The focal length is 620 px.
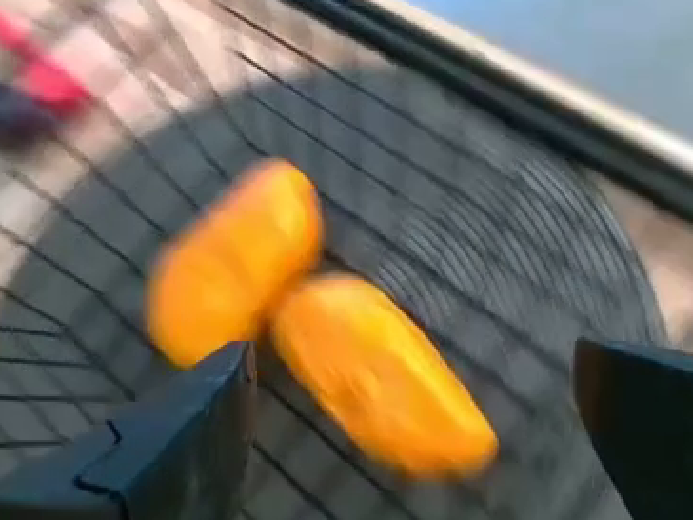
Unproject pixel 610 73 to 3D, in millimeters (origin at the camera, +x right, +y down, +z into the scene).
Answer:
(462, -327, 1065)

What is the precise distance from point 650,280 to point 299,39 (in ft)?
0.886

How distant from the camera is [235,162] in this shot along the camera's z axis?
15.19 inches

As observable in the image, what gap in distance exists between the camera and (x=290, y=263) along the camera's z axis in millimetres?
310

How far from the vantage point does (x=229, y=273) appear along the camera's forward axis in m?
0.300

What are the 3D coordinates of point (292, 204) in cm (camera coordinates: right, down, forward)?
(-2.7, -2.8, 31.5)

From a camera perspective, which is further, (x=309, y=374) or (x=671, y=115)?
(x=671, y=115)

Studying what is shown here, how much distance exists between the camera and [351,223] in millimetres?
353

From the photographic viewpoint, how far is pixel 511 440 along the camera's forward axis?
29.3 cm

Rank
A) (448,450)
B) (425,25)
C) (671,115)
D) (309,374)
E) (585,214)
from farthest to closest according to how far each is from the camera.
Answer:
(671,115) → (425,25) → (585,214) → (309,374) → (448,450)

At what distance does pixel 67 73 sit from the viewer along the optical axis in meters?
0.417

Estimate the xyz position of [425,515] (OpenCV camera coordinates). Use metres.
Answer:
(0.037, 0.120, 0.287)

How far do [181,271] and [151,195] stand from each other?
0.104 metres

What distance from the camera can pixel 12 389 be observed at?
35.0cm

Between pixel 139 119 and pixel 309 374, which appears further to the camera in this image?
pixel 139 119

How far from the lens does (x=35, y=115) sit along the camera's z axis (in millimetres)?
408

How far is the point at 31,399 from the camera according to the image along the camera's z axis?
0.345m

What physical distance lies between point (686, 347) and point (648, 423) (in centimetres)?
25.0

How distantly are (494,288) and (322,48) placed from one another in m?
0.203

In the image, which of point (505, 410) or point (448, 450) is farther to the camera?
point (505, 410)

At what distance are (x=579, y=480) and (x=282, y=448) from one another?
0.143 metres

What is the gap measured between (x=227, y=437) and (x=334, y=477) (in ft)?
0.750

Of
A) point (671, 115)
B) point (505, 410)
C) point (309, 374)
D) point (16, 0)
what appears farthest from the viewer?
point (671, 115)
